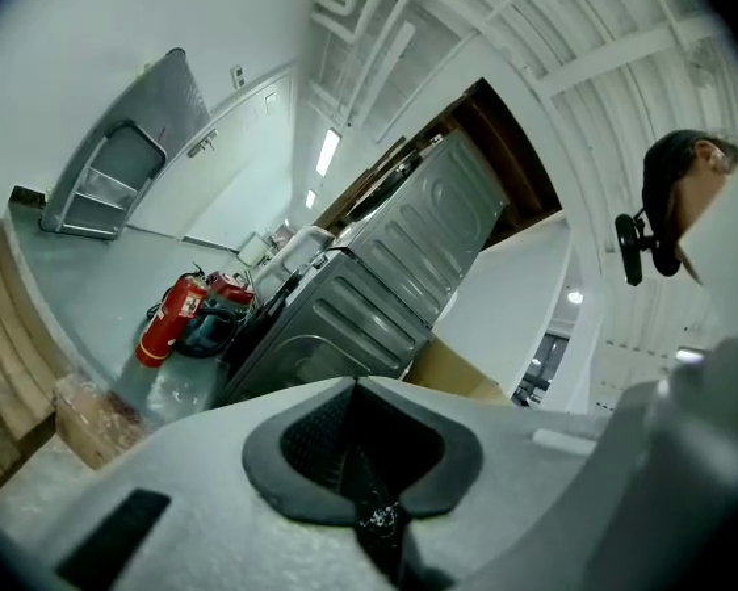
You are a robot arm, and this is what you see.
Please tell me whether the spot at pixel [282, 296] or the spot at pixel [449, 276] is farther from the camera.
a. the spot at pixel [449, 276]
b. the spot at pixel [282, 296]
a. the spot at pixel [449, 276]

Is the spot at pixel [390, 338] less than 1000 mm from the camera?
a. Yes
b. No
a. Yes

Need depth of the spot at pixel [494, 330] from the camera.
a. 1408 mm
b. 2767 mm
a. 1408 mm

